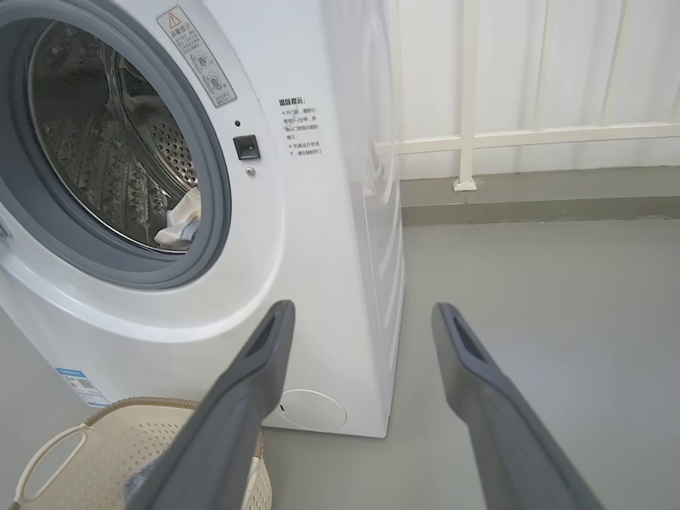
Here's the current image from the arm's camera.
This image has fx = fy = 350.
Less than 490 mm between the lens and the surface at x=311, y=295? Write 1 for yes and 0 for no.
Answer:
1
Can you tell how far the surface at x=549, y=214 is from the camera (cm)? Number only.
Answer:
95.4
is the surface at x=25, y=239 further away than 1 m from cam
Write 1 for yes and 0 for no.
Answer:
0
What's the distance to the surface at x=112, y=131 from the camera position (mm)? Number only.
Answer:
577
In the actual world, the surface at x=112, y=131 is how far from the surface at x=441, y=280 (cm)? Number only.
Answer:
72.3
